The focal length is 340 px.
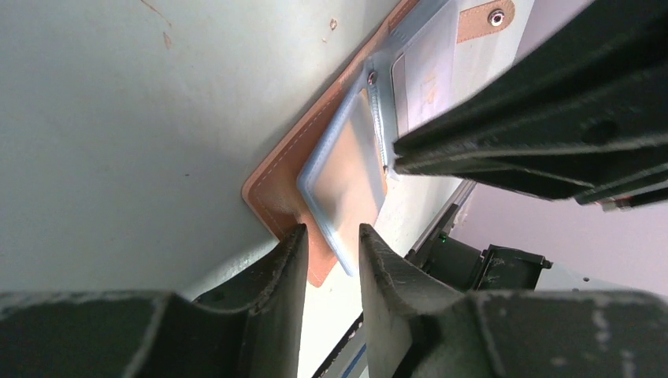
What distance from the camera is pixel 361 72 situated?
0.14 m

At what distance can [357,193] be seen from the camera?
6.86 inches

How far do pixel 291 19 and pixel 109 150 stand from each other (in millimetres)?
65

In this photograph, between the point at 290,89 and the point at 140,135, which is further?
the point at 290,89

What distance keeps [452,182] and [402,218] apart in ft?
0.63

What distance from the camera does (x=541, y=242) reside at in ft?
2.27

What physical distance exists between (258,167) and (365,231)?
0.05m

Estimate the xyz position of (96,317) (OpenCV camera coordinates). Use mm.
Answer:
(-23, 12, 32)

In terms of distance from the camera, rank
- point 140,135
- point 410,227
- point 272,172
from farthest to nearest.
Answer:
point 410,227
point 272,172
point 140,135

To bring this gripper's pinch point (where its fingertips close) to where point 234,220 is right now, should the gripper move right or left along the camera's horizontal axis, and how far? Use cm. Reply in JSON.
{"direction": "left", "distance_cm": 3.3}

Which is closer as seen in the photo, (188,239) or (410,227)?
(188,239)

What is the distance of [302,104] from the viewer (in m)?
0.12

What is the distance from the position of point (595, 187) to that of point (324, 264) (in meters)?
0.13

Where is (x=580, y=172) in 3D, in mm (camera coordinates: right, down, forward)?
(98, -7, 135)

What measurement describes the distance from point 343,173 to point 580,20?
10.1 centimetres

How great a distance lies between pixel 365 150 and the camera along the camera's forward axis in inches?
6.59

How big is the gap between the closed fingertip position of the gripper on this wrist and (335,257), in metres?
0.05

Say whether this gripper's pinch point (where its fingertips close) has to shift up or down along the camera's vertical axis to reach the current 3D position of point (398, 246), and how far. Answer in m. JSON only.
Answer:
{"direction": "down", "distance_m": 0.038}

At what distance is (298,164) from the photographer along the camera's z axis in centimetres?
13.3

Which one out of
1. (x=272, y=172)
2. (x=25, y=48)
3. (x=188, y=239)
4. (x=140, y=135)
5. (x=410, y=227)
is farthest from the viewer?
(x=410, y=227)

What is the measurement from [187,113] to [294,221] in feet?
0.23

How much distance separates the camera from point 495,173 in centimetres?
15.7

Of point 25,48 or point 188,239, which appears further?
point 188,239

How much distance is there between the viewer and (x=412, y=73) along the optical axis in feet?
0.54

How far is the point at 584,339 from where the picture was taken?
31 millimetres

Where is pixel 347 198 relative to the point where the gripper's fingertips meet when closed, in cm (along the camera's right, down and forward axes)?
(0.7, -1.4, 1.7)

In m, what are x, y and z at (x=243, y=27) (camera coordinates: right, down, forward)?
(-0.025, -0.044, 0.091)
